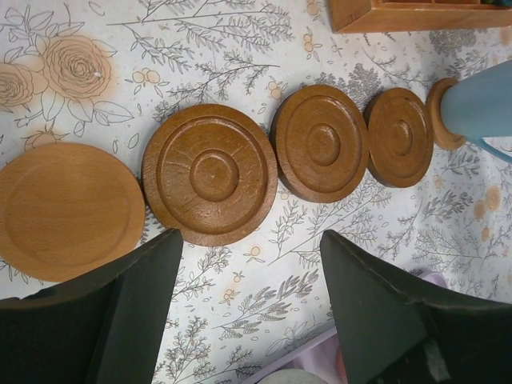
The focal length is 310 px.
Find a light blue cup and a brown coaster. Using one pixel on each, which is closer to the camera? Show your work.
Light blue cup: at (477, 104), depth ≈ 33.1 cm
Brown coaster: at (210, 167), depth ≈ 24.1 cm
Compare the depths: 24.1 < 33.1
Answer: brown coaster
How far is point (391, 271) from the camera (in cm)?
9.3
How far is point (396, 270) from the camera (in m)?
0.094
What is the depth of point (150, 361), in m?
0.106
